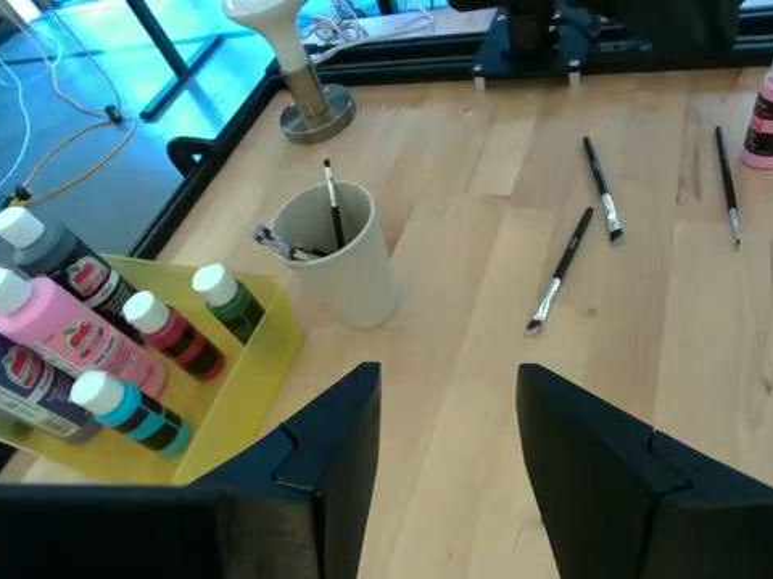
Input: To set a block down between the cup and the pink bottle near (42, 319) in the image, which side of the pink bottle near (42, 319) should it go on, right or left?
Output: right
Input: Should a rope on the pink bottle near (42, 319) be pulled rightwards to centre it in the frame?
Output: yes
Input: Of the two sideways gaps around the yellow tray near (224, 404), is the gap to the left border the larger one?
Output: no
